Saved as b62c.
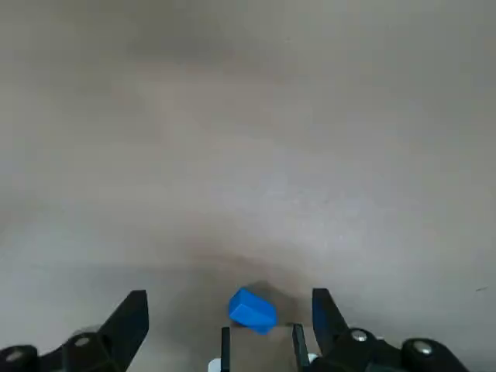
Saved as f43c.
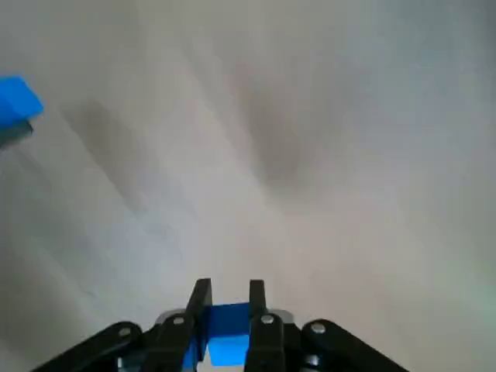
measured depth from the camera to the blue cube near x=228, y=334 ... 4.9 inches
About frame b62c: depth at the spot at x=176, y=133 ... 8.8 inches
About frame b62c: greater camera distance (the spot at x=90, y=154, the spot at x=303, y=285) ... the spot at x=303, y=285
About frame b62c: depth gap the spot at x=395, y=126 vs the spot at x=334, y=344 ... 5.3 inches
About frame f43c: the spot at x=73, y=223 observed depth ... 8.8 inches
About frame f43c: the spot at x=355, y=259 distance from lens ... 9.7 inches
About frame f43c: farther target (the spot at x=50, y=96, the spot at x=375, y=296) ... the spot at x=375, y=296
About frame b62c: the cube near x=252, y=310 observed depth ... 9.6 inches
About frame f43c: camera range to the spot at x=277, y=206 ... 8.9 inches
